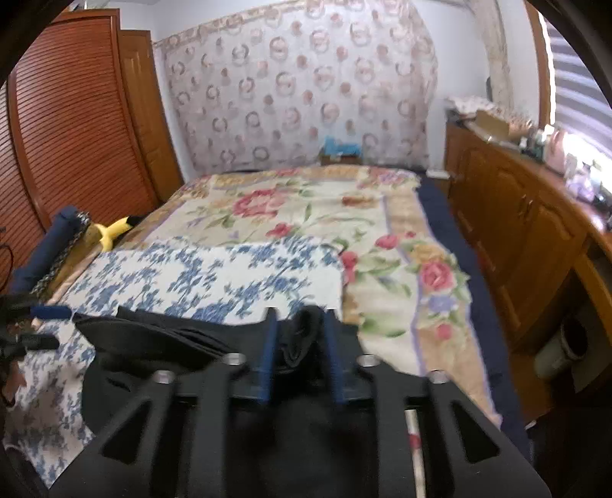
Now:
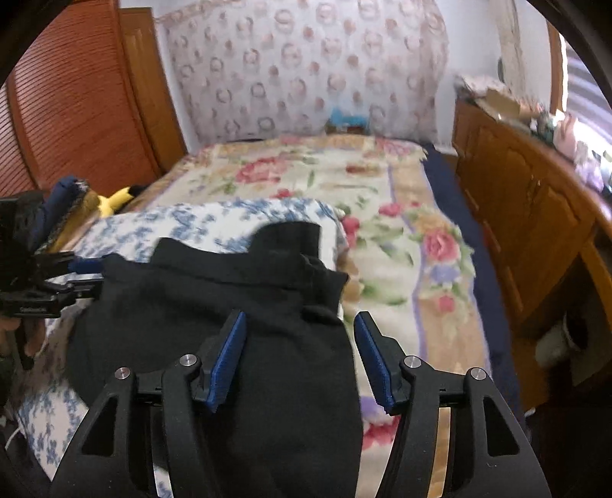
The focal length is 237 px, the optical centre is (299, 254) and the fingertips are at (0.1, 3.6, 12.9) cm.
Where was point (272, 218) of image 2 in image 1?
[279, 266]
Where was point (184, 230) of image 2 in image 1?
[193, 274]
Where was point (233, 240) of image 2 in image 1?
[243, 289]
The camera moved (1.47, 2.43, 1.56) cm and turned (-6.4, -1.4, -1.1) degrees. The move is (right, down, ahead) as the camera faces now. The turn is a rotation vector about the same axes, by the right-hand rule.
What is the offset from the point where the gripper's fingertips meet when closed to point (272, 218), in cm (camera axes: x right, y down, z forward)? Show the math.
In image 1: (279, 266)
Lens distortion: small
Corrected for the turn = (279, 266) rotated by (6.4, 1.4, 1.1) degrees = (285, 239)
Shift in y = 239 - 218 = 21 px
Pixels from centre = 239 - 254 = -15 px
Depth = (focal length * move down - pixels from centre * move ahead) / shift = (237 * 2.43 - (-15) * 1.56) / 21 = (575.91 - (-23.4)) / 21 = 599.31 / 21 = 28.5 cm
Right of the camera = (x - centre x) * depth / focal length = (272 - 299) * 28.5 / 237 = -3.2 cm
Down from the camera = (y - centre y) * depth / focal length = (218 - 254) * 28.5 / 237 = -4.3 cm
Offset = (right, down, depth) - fingertips = (-3.2, -4.3, 28.5) - (0.1, 3.6, 12.9) = (-3.3, -7.9, 15.6) cm
If I closed now, would that point be between the fingertips? no
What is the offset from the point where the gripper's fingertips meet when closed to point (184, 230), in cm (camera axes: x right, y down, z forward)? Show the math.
In image 1: (193, 274)
Lens distortion: too large to triangulate
Estimated depth: about 29.5 cm
Right of the camera: about -15.7 cm
Down from the camera: about -3.3 cm
Offset = (right, down, depth) - fingertips = (-15.7, -3.3, 29.5) - (0.1, 3.6, 12.9) = (-15.8, -6.9, 16.6) cm
If I closed now, would that point be between the fingertips? no
